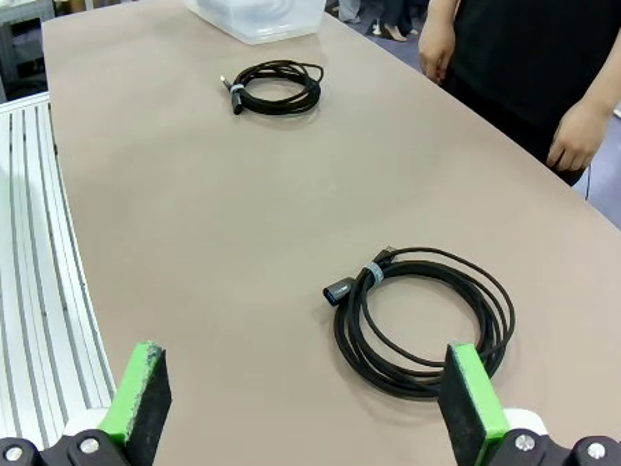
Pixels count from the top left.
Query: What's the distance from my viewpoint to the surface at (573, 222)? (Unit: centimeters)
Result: Its depth is about 56.0 cm.
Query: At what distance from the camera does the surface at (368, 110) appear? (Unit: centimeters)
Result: 70.5 cm, roughly.
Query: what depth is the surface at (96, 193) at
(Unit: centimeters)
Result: Maybe 52.7 cm.
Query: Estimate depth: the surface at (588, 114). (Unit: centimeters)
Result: 64.0 cm, roughly.
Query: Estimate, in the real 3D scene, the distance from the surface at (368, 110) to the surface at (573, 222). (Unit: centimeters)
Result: It comes to 32.9 cm.
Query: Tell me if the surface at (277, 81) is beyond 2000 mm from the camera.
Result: no
